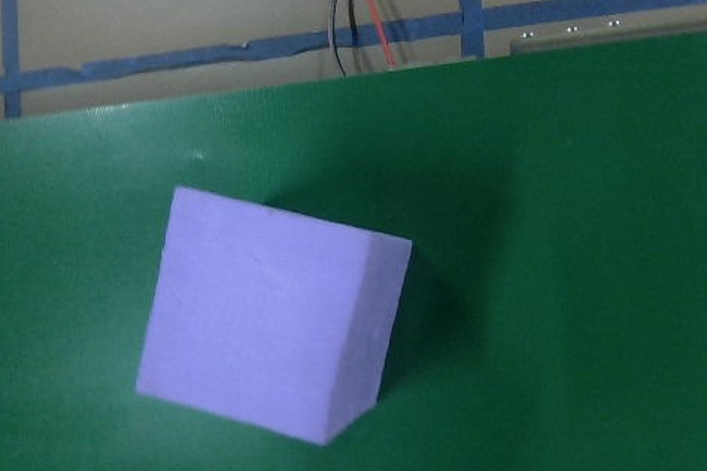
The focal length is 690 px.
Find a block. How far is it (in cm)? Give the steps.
Location: (276, 301)
Opposite edges: (246, 420), (295, 213)
Size in the image = sqrt((295 - 246)^2 + (420 - 213)^2) = 213 px
Real size: about 5.8 cm
Depth = focal length * real size / size in the image = 690 * 5.8 / 213 = 18.8 cm
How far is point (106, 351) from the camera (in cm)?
26.6
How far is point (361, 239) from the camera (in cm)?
18.3
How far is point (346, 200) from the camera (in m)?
0.245
